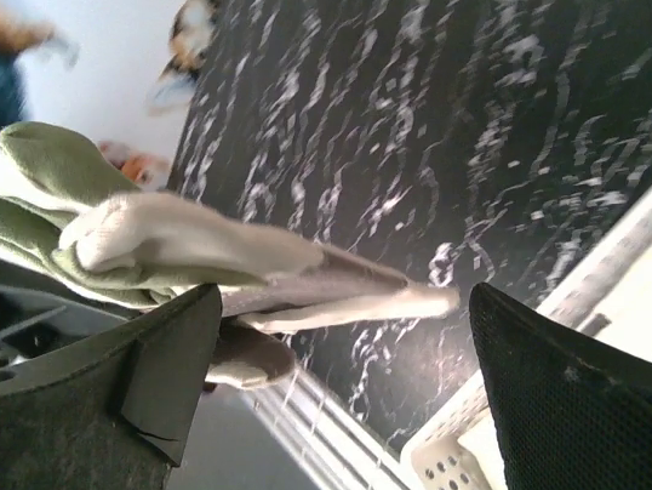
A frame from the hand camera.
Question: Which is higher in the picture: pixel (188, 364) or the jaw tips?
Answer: the jaw tips

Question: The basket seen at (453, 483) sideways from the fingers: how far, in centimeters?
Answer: right 7.6

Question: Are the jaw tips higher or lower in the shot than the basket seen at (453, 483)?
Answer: higher

